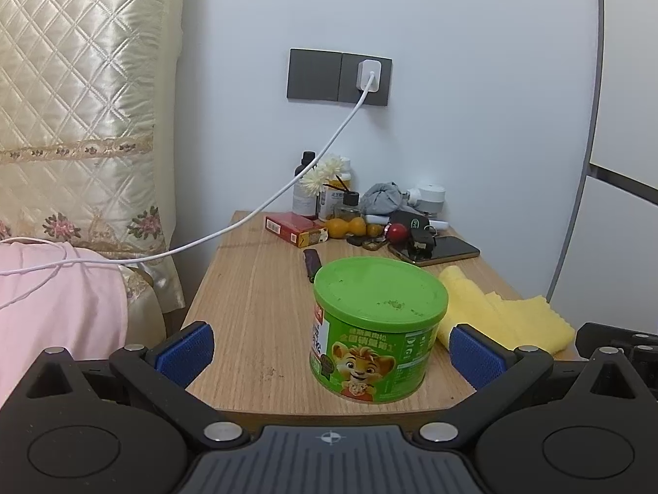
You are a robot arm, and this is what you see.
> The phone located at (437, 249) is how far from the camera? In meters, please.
0.531 m
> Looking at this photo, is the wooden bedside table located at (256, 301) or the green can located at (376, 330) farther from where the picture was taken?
the wooden bedside table
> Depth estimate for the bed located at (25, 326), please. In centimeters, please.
28.0 cm
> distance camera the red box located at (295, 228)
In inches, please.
20.5 in
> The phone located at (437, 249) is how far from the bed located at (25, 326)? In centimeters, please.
55.1 cm
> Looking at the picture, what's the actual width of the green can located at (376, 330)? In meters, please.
0.089 m
